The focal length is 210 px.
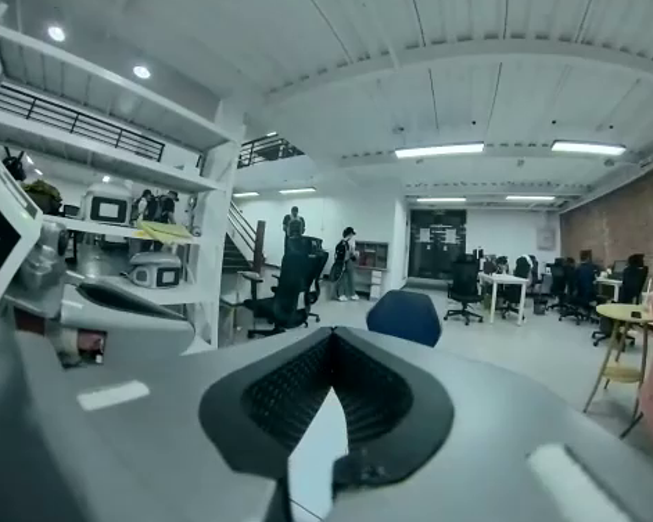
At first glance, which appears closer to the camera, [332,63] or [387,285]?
[332,63]

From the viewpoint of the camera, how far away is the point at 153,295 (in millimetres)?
1164

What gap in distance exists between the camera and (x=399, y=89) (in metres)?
1.683

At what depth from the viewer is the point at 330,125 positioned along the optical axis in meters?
2.640

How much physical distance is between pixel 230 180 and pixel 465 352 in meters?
2.871

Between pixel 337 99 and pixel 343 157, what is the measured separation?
1.721 m

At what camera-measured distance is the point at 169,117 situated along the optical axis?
0.995m

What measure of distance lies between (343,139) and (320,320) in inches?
110.60

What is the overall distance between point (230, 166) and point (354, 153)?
106.82 inches

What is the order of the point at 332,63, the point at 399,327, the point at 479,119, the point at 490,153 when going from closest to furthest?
the point at 399,327 < the point at 332,63 < the point at 479,119 < the point at 490,153

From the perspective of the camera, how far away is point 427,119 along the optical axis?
6.974 ft

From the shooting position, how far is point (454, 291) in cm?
318.6

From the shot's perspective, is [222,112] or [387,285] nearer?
[222,112]

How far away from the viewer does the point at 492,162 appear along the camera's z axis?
109.00 inches

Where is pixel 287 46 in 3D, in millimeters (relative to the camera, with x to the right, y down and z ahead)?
(-385, -1898, 1267)

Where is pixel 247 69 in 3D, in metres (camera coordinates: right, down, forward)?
(-0.883, -1.980, 1.581)

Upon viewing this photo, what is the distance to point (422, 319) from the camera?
107.6cm

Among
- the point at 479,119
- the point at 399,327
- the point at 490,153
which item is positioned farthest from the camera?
the point at 490,153

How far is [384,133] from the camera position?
8.708 ft

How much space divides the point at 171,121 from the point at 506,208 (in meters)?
6.010

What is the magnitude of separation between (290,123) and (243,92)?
0.917 meters

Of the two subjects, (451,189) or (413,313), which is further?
(451,189)

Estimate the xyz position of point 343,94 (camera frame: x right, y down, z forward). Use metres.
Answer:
(0.177, -1.895, 1.922)
